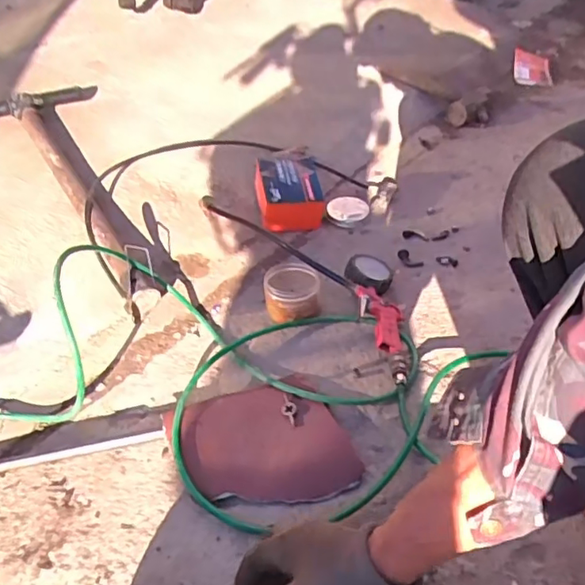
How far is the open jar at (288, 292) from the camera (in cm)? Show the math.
Opposite edges: (290, 262), (290, 321)
Real span: about 9.2 cm
Span in the image = 321 - 262 = 59 px
Focal length: about 570 px
Distance from the camera = focal length * real span / span in the image = 570 * 9.2 / 59 = 88.9 cm
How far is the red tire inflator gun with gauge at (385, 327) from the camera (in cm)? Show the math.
Opposite edges: (350, 256), (407, 379)
Real span: about 20.1 cm
Span in the image = sqrt((407 - 350)^2 + (379 - 256)^2) = 136 px
Distance from the camera = focal length * real span / span in the image = 570 * 20.1 / 136 = 84.2 cm
